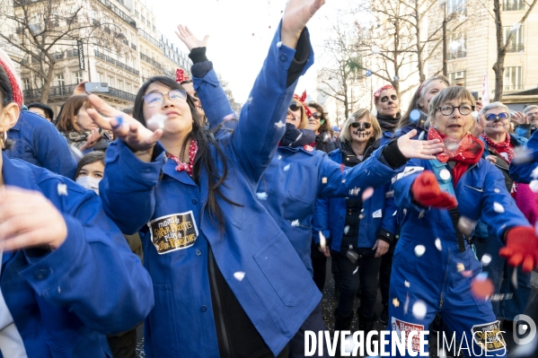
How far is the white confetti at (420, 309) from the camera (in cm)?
226.4
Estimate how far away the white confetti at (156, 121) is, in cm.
181.0
